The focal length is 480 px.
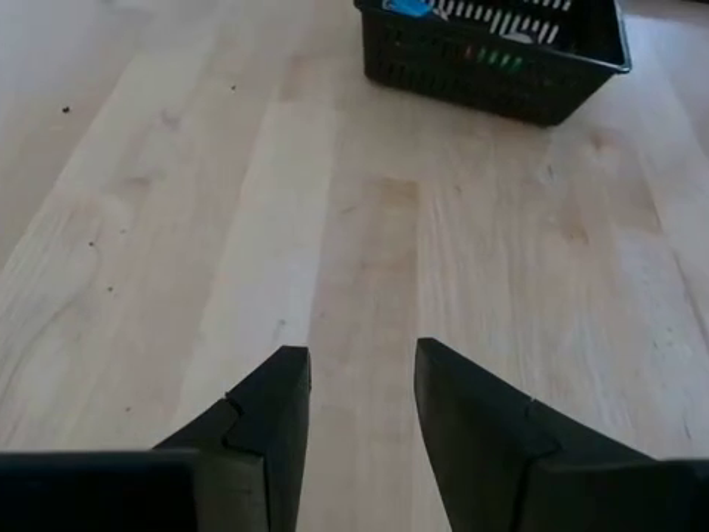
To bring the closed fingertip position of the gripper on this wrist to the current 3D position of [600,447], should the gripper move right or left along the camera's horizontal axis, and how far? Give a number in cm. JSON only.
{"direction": "right", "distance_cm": 3.0}

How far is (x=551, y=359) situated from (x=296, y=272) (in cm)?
12.3

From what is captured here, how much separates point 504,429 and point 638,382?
190 millimetres

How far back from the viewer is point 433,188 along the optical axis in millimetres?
271

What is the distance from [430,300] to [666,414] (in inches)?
4.36

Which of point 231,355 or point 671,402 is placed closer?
point 231,355

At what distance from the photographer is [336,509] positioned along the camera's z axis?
172 mm

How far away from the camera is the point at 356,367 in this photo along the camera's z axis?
0.672 ft

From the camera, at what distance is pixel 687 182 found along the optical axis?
0.307 meters

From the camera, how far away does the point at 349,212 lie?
25.2cm

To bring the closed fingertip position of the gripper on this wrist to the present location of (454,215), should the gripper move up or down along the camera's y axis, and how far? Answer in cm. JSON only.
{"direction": "up", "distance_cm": 4.7}

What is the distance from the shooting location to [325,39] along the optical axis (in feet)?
1.109

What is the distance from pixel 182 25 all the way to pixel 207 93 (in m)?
0.076

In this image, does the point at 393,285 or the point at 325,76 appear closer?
the point at 393,285

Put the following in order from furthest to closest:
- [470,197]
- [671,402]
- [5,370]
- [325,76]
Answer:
[325,76] → [470,197] → [671,402] → [5,370]

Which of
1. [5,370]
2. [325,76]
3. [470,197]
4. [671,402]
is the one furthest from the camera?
[325,76]

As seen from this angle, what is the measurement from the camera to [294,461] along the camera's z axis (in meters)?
0.080

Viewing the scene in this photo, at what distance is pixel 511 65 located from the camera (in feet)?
0.923

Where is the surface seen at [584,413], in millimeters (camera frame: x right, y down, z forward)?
(97, 62, 210)

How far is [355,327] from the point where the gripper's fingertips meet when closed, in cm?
10.6

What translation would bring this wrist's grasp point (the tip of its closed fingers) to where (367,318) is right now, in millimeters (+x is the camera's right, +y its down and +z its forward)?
(4, 4, 109)

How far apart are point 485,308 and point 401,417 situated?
7.0 cm

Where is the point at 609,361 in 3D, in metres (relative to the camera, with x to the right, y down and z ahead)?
(0.116, 0.044, 0.227)

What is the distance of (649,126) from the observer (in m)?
0.335

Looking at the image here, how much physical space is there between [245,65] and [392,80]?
0.095 meters

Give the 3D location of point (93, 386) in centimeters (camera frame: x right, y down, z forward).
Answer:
(-10.4, 4.8, 18.1)

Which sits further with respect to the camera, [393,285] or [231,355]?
[393,285]
